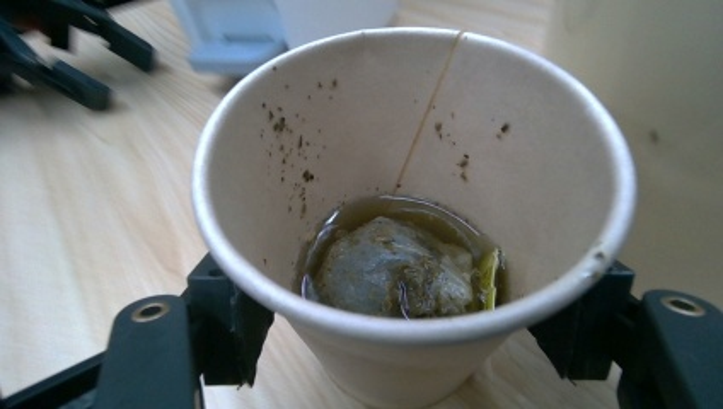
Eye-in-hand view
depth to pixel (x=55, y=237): 0.19 meters.
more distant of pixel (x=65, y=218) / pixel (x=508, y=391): Pixel (x=65, y=218).
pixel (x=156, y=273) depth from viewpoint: 0.17 meters.
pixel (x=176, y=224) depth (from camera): 0.19 meters.
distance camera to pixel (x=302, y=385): 0.13 meters.
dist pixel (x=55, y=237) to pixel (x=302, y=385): 0.16 meters.
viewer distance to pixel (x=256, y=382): 0.13 meters.
